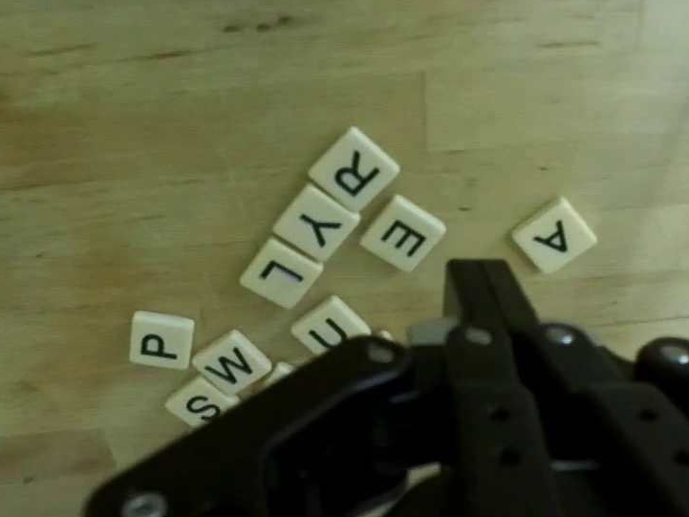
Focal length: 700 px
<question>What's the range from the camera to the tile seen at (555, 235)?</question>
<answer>approx. 20.8 centimeters</answer>
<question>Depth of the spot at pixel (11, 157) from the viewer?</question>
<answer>approx. 19.3 centimeters</answer>
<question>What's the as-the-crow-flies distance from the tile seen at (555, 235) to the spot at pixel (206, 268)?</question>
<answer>approx. 10.5 centimeters</answer>
